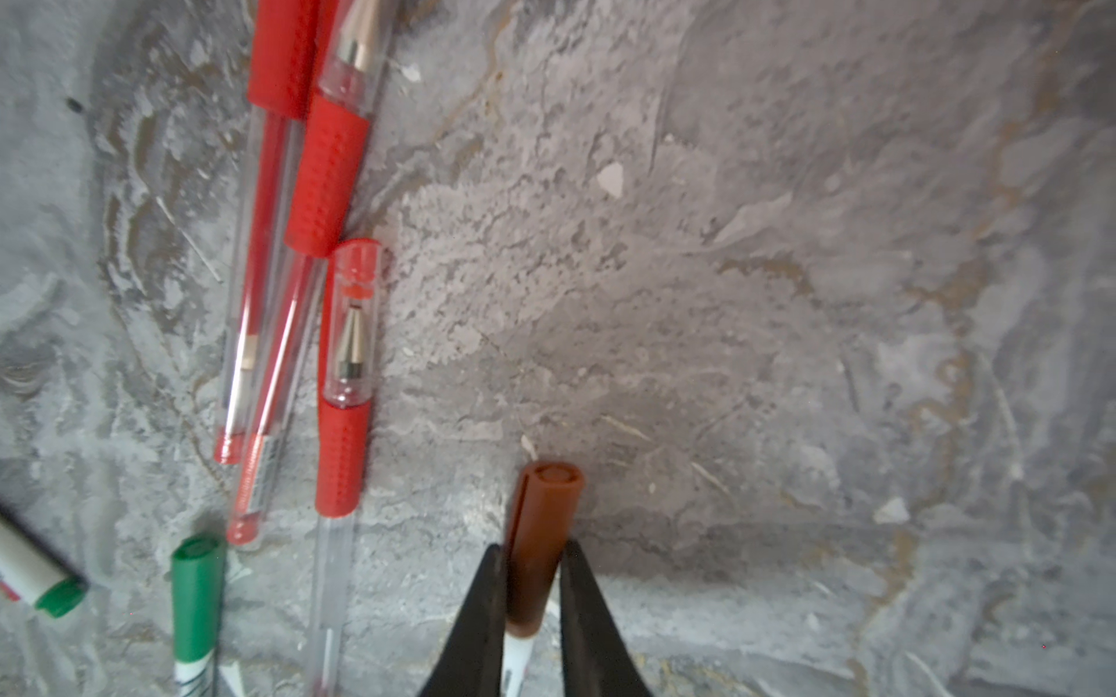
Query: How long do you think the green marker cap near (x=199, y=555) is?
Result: 4.2 centimetres
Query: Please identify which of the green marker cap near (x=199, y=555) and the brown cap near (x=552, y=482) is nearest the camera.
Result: the brown cap
